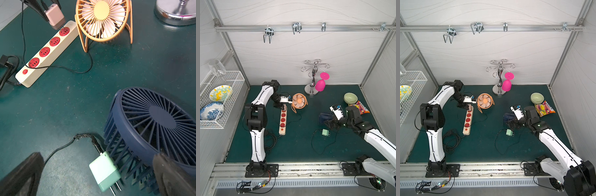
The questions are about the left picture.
(1) Not the length, the width: how wide is the pale pink square plug adapter at pixel column 54, row 16?
Solution: 40 mm.
(2) Guess how far the mint green plug adapter at pixel column 105, row 172 is from the lens.
Solution: 204 mm.
